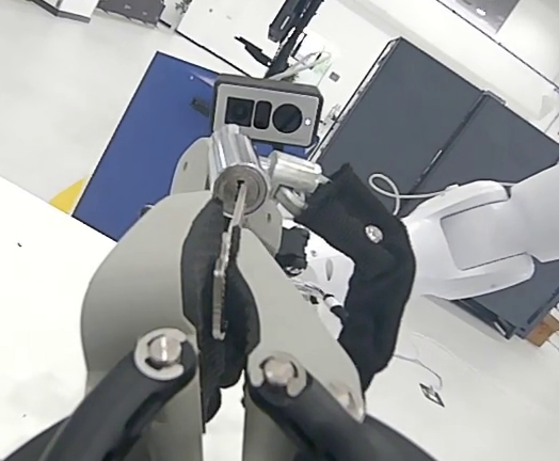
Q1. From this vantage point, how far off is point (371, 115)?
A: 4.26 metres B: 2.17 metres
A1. A

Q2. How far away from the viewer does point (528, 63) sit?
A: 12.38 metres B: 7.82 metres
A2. B

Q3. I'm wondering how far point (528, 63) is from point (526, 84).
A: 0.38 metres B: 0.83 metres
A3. A

